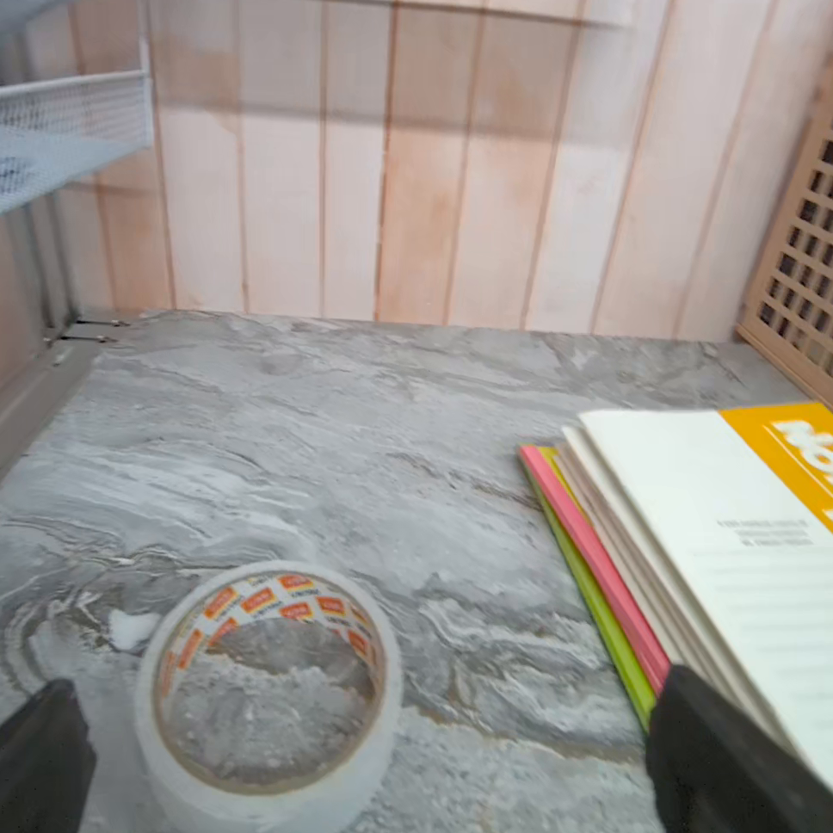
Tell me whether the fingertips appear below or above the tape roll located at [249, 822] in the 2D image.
above
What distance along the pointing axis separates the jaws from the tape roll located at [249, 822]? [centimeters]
3.0
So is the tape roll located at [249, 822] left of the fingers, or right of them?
left
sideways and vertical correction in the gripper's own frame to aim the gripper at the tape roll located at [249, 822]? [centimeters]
left 3.4 / down 9.5
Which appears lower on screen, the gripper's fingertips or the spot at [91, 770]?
the spot at [91, 770]
